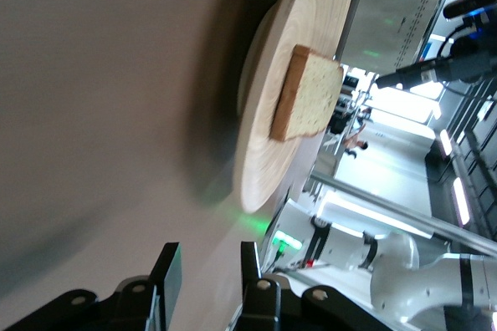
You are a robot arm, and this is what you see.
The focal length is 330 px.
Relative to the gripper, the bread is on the right.
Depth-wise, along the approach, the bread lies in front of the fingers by 17.2cm.
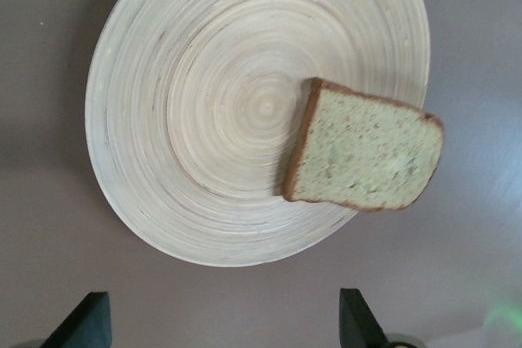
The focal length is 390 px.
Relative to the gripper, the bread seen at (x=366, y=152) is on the right.
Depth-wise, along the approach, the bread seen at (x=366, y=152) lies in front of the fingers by 20.2cm.
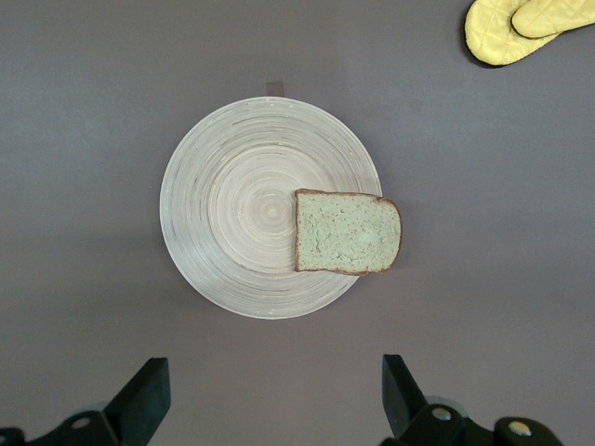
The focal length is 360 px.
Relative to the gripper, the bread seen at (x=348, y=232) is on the right.
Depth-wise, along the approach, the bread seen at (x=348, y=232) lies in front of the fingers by 32.2cm.
